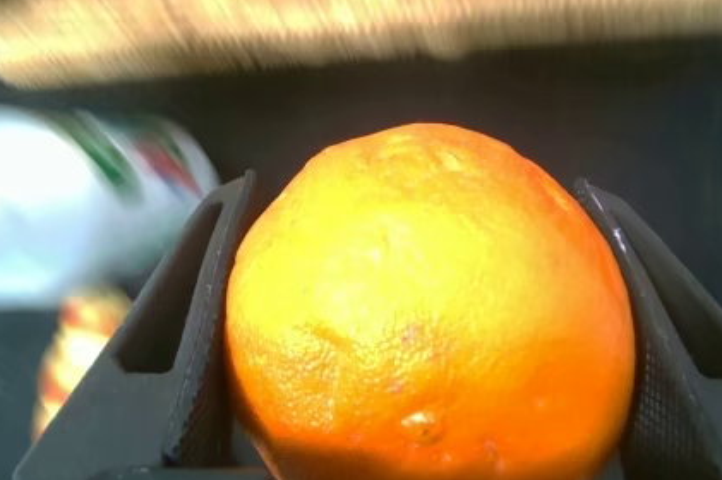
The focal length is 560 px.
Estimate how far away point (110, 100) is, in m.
0.250
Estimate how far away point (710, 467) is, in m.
0.072
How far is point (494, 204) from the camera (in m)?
0.088
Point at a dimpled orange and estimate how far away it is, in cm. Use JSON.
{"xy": [429, 324], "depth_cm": 7.7}
